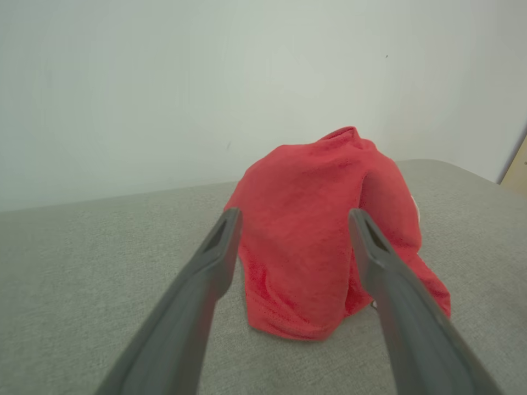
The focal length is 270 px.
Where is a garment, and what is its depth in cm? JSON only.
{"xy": [324, 177], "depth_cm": 18.7}
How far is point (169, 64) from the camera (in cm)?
44.9
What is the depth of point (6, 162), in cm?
40.5
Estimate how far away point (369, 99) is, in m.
0.672
